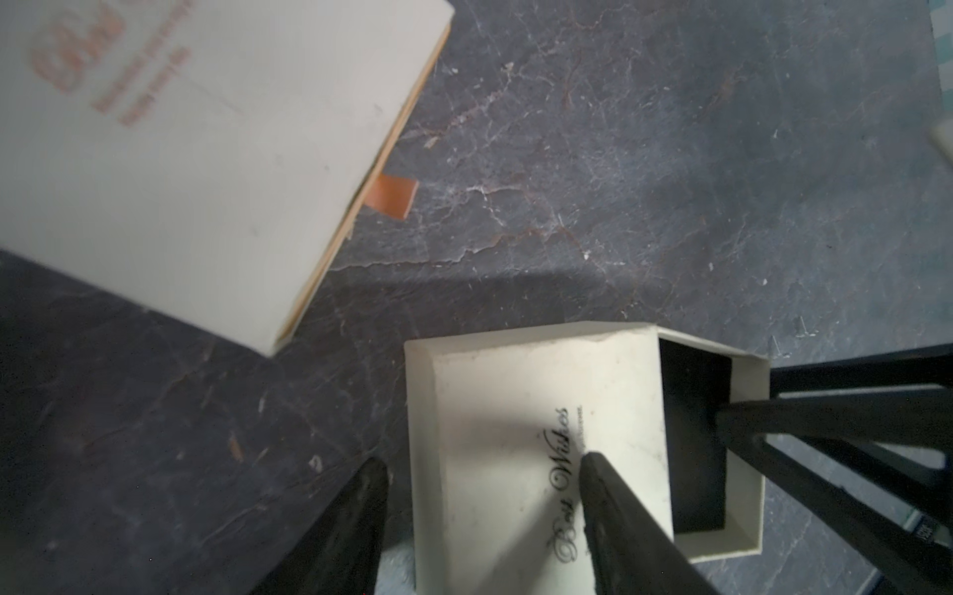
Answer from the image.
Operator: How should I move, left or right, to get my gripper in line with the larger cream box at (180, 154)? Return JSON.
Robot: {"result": "left"}
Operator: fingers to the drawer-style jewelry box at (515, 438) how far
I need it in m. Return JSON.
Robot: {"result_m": 0.018}
